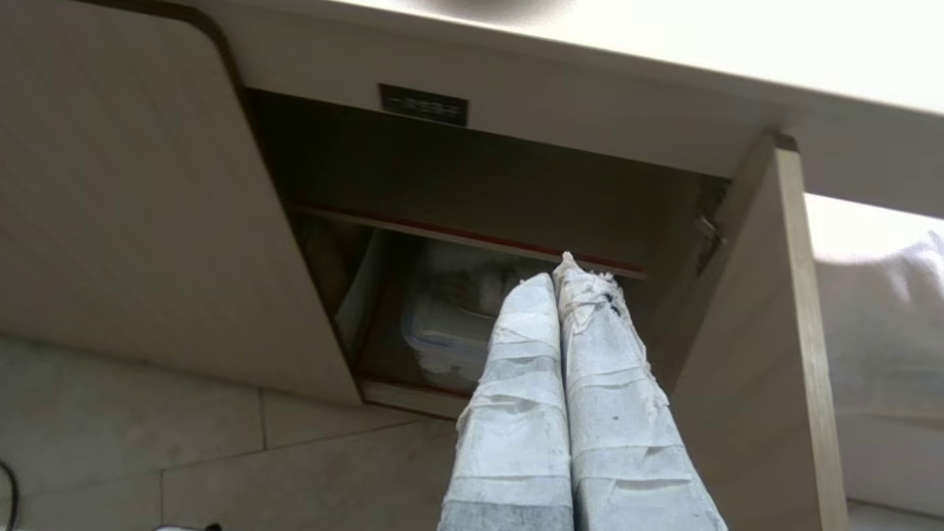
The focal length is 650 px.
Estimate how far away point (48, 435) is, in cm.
121.9
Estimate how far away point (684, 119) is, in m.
0.443
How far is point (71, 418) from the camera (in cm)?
123.4
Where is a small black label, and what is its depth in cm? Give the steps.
Pixel: (427, 106)
Opposite edges: (380, 97), (466, 113)
Span in pixels = sqrt((466 - 380)^2 + (113 - 97)^2) = 87 px
Real span ≈ 6.7 cm
Distance = focal length * real span / span in pixels = 650 * 6.7 / 87 = 50.1 cm
